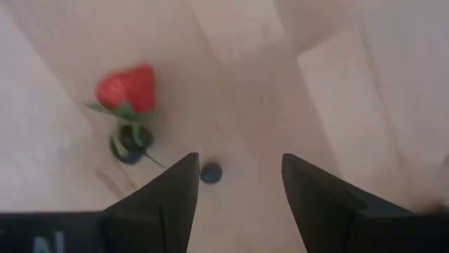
how much the gripper must go left-right, up-down and front-back for touching the loose strawberry seen at column 128, row 88 (centimetres)? Answer in JSON. Use signs: + is right and up and forward.
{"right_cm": -6.2, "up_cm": 3.1, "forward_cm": 2.5}
